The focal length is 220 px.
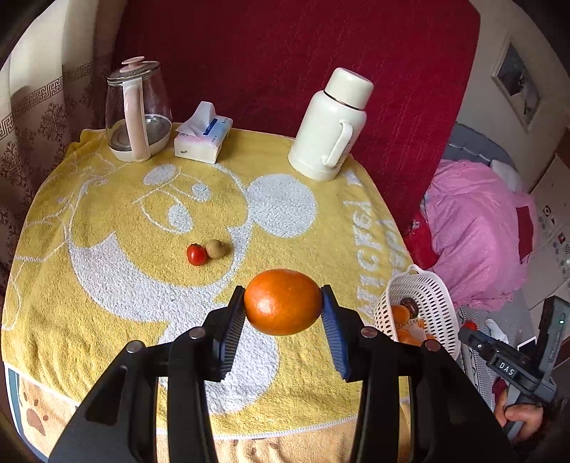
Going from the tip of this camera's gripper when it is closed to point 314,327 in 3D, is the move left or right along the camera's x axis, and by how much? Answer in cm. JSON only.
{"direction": "right", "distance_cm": 4.3}

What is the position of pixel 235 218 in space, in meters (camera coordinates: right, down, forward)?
(-0.077, -0.027, 0.351)

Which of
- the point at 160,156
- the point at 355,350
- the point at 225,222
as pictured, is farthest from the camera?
the point at 160,156

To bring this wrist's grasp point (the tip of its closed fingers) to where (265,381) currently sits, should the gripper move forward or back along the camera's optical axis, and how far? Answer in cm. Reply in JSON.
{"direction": "forward", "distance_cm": 9.3}

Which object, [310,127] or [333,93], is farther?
[310,127]

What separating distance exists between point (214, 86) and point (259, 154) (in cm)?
53.1

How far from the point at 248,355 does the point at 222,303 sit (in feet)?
0.25

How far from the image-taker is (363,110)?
0.37 meters

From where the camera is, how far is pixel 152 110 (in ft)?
1.10

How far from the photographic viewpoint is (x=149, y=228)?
0.29m

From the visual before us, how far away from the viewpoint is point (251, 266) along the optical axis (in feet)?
1.02

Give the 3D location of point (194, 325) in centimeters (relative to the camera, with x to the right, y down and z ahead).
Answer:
(-10.9, 11.2, 24.0)

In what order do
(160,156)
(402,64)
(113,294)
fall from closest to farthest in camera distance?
(113,294), (160,156), (402,64)

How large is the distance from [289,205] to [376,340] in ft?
1.12

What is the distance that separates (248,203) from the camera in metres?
0.37

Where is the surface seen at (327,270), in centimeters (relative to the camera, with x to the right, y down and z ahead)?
(7.2, 5.6, 34.5)

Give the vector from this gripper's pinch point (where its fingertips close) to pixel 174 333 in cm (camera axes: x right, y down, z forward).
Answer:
(-13.2, 8.6, 9.5)

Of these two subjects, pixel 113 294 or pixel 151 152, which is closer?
pixel 113 294

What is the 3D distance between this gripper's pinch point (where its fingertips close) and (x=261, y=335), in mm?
160

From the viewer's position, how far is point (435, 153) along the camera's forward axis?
0.96 metres

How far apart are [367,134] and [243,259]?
889mm

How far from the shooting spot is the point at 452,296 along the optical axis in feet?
2.76

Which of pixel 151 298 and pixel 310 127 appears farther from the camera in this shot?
pixel 310 127

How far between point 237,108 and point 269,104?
5.26 inches

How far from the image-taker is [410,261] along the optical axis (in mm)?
427

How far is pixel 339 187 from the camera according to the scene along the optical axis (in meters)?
0.48

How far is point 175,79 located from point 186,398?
1.01 m
